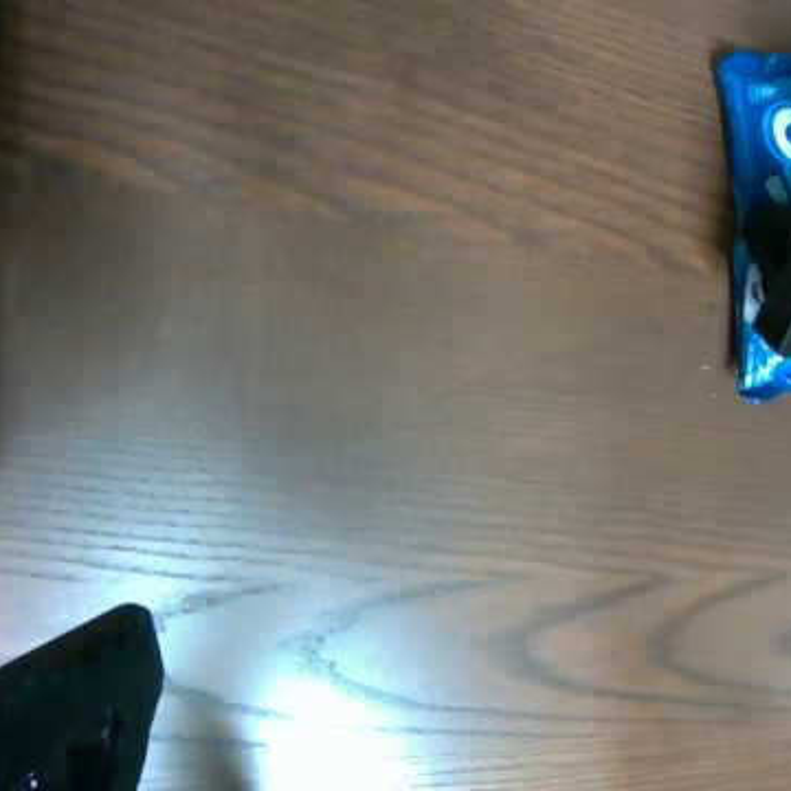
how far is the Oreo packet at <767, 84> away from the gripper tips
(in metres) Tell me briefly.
Measured from the fingertips, the Oreo packet at <767, 84> is 0.394 metres away.
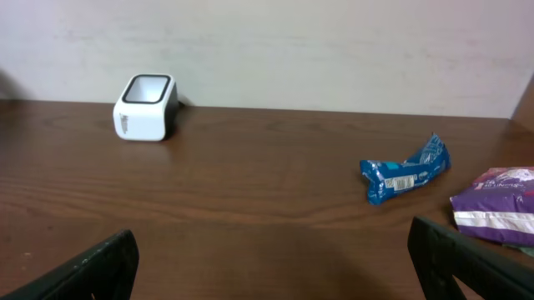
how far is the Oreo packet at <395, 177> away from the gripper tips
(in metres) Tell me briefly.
Measured from the fingertips, the Oreo packet at <395, 177> is 0.317 metres away.
